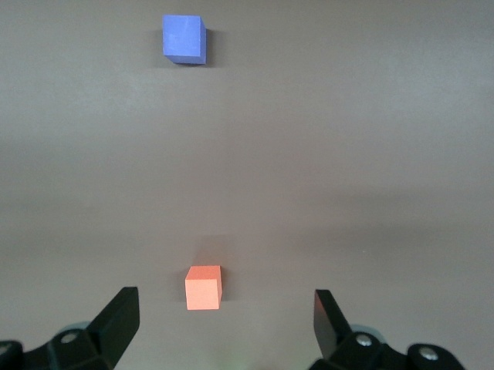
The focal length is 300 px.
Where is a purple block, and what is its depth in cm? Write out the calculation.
Location: (184, 38)
Opposite edges: (162, 39), (206, 39)
Size in the image = 206 - 162 = 44 px
Actual size ~ 7.1 cm
Distance = focal length * actual size / size in the image = 300 * 7.1 / 44 = 48.4 cm
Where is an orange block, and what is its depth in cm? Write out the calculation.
Location: (204, 287)
Opposite edges: (203, 265), (203, 310)
Size in the image = 310 - 265 = 45 px
Actual size ~ 8.5 cm
Distance = focal length * actual size / size in the image = 300 * 8.5 / 45 = 56.7 cm
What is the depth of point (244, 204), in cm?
58.8
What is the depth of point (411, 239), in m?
0.603
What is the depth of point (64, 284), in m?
0.623
